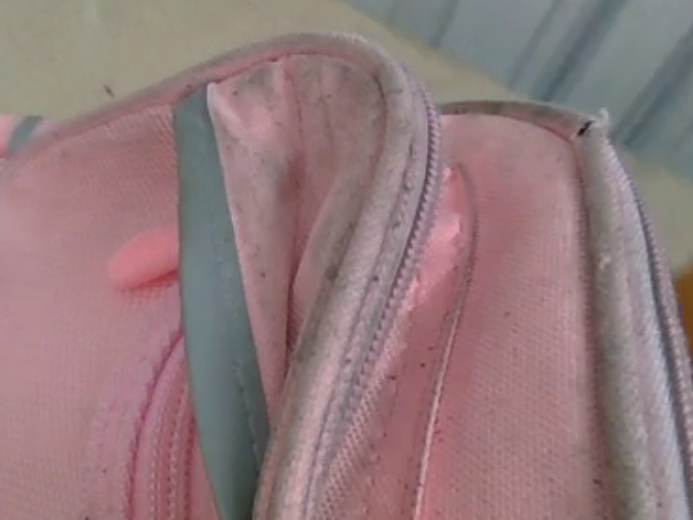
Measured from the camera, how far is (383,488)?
10.5 cm

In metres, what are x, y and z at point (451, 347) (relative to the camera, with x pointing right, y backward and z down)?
(0.016, -0.118, 0.014)

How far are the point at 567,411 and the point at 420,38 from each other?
0.58 m

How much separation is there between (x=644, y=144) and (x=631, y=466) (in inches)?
23.02

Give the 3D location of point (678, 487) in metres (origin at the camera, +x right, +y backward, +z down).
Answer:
(0.043, -0.099, 0.030)

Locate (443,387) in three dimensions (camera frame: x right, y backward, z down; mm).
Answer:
(15, -114, 19)

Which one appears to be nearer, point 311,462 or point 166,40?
point 311,462

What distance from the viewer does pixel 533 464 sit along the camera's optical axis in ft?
0.34

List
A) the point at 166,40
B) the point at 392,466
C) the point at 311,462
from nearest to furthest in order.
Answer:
1. the point at 311,462
2. the point at 392,466
3. the point at 166,40

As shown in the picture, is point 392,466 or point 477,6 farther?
point 477,6

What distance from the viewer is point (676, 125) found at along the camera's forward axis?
24.39 inches

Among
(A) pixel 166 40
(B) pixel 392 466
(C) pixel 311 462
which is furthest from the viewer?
(A) pixel 166 40

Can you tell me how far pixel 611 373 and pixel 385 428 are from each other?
0.03 meters

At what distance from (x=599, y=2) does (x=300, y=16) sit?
0.22 m

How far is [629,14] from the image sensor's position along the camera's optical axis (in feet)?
1.92

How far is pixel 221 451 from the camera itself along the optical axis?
9.1cm

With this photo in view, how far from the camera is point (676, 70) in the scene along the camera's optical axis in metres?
0.60

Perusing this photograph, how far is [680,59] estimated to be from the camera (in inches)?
23.25

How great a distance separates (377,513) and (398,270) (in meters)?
0.03

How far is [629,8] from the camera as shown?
0.58 m

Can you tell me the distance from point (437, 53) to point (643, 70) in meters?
0.16

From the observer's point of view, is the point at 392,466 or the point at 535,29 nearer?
the point at 392,466

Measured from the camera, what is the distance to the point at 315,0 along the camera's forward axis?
0.59 metres
